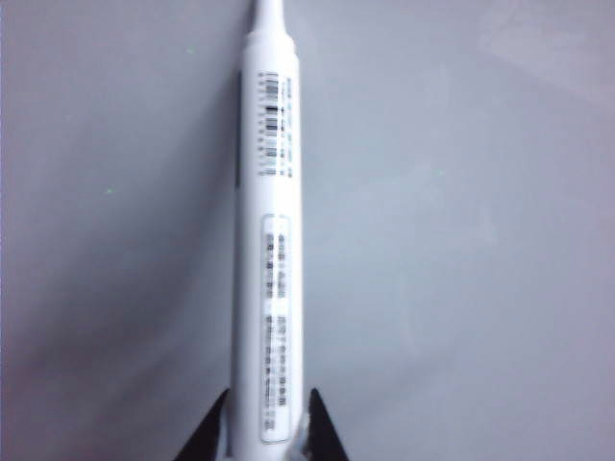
what depth is the pen at (270, 250) at
About 8.9 centimetres.
Estimate depth: point (266, 279).
About 8.8 centimetres.
Please tell me the depth of point (277, 257) as seen from the camera.
About 8.9 centimetres.
Taking depth into account, what's the distance between the pen at (270, 250) and point (255, 412)?
About 3.1 centimetres.
